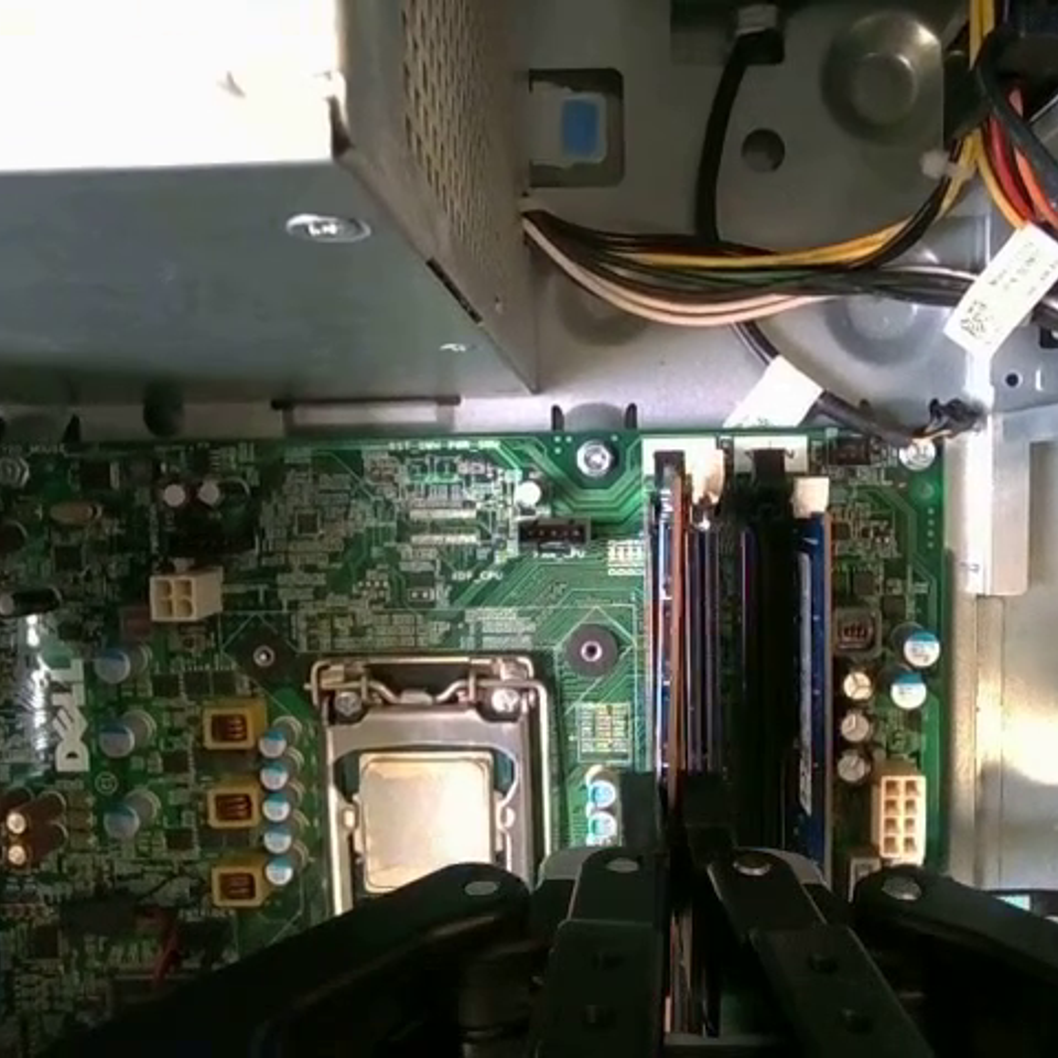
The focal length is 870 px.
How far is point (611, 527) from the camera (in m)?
0.196
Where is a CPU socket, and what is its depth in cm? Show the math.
Position in the image: (435, 739)
Edge pixels: (329, 785), (550, 761)
Apparent size = √((550 - 329)² + (785 - 761)²) = 222 px
Real size ≈ 5.0 cm
Distance = focal length × real size / apparent size = 870 × 5.0 / 222 = 19.6 cm
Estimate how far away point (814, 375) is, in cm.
20.4
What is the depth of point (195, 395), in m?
0.186
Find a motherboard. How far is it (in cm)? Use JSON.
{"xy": [234, 688], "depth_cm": 19.8}
